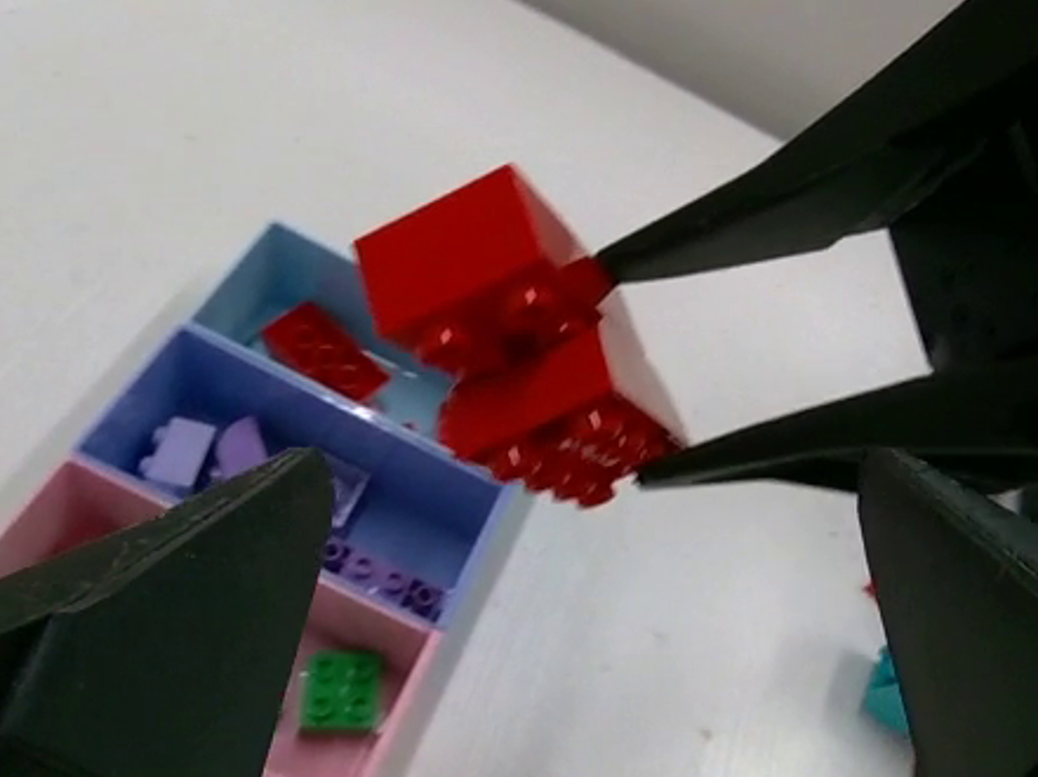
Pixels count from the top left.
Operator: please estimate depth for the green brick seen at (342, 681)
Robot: Roughly 39.9 cm
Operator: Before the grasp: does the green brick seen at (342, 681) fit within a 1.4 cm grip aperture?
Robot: No
